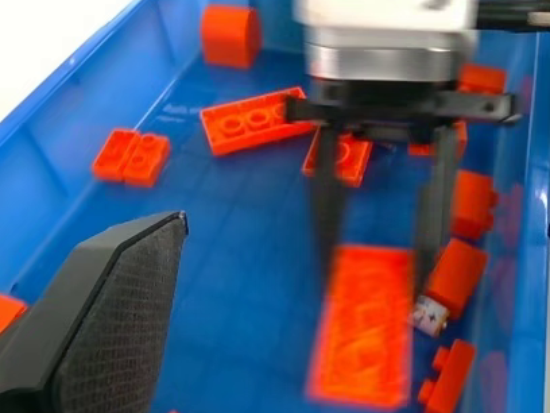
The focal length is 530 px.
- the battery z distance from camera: 22 cm.
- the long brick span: 7 cm.
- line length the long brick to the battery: 3 cm.
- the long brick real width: 4 cm.
